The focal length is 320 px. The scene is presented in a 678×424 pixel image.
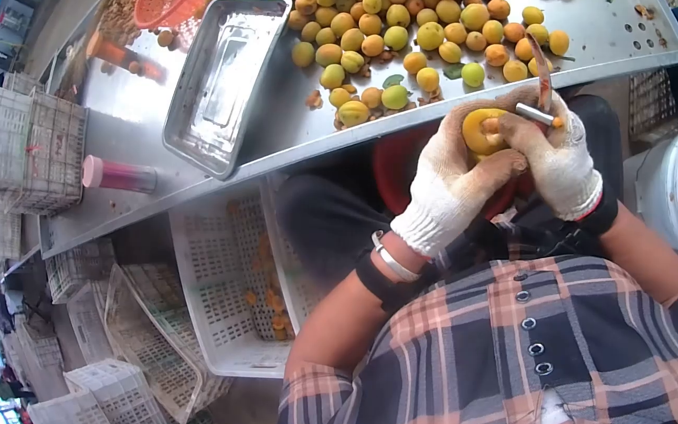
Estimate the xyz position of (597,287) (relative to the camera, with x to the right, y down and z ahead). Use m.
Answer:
(0.198, 0.068, 0.188)

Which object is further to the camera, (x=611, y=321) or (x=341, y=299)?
(x=341, y=299)

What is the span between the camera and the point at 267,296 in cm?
99.6

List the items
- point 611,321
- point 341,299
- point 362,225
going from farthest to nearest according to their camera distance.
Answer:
1. point 362,225
2. point 341,299
3. point 611,321

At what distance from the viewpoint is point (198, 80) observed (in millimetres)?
632

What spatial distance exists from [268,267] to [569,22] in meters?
1.02

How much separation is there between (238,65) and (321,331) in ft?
1.70

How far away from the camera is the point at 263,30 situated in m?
0.54

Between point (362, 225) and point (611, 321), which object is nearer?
point (611, 321)

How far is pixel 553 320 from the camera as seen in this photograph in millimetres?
191

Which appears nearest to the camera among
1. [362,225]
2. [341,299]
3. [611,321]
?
[611,321]

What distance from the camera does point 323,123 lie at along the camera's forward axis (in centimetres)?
54.5

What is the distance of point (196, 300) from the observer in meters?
0.84

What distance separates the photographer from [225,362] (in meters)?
0.82

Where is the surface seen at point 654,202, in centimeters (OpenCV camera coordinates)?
(65.8, 0.2, 43.5)

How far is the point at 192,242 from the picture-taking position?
90.6cm

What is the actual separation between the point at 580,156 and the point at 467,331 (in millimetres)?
174

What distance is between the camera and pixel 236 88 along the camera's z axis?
0.58 meters

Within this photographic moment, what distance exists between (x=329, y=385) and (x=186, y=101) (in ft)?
2.05

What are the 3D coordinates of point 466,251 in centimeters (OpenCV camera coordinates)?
(14.5, 4.8, 34.8)

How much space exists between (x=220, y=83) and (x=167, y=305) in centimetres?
80.4

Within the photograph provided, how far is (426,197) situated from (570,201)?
13.2 centimetres
